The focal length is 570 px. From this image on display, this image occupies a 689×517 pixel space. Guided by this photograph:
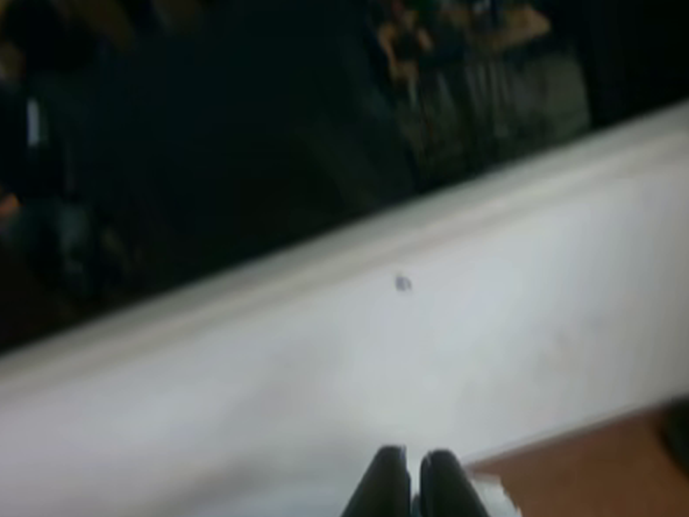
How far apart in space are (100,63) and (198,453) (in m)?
0.478

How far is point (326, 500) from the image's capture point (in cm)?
82.0

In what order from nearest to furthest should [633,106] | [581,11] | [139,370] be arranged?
[581,11]
[633,106]
[139,370]

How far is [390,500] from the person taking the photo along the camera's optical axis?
2.83 inches

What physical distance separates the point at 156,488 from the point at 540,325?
55.4cm

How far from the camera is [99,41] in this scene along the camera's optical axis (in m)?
0.582

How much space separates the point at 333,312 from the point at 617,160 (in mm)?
349

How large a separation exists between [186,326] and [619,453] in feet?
1.856

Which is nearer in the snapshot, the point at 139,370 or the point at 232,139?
the point at 232,139

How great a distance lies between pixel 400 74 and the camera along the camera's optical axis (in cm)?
58.2

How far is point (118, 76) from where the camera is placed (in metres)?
0.597

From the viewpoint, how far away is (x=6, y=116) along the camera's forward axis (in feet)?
2.030

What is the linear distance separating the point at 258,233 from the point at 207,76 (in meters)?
0.177

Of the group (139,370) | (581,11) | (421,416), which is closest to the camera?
(581,11)

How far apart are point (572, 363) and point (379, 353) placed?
251 mm

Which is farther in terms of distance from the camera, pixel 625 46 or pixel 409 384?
pixel 409 384

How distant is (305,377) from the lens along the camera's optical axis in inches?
27.50

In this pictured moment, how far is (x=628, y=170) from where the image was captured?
1.851ft

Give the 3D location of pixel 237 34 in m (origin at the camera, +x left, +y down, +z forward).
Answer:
(0.102, -0.219, 0.573)

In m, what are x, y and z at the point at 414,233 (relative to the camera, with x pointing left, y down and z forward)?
(-0.077, -0.026, 0.604)

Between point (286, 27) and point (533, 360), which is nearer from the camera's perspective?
point (286, 27)

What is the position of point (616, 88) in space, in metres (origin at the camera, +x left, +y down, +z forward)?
(-0.290, -0.182, 0.577)

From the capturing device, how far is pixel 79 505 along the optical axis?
2.653ft
